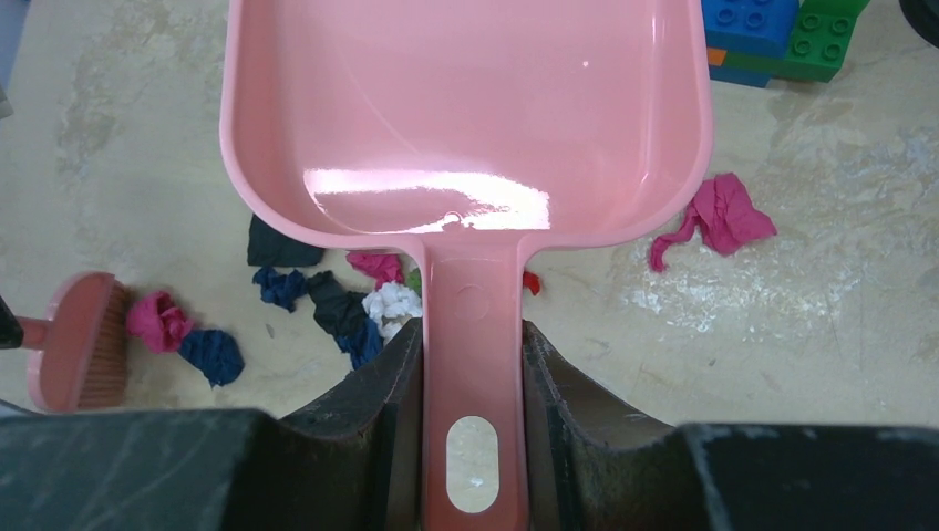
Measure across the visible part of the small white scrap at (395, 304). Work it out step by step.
Real span ≈ 3.8 cm
Edges: (373, 321), (413, 292)
Apparent span = √((413 - 373)² + (321 - 292)²) = 49 px
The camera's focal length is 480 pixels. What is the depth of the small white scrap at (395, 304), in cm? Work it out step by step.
Distance = focal length × real span / apparent span = 480 × 3.8 / 49 = 37.2 cm
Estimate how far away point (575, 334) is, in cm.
34.5
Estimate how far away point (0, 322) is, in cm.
30.9
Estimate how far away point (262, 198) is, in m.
0.124
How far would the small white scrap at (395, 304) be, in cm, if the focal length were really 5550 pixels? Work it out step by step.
Distance = focal length × real span / apparent span = 5550 × 3.8 / 49 = 430.4 cm
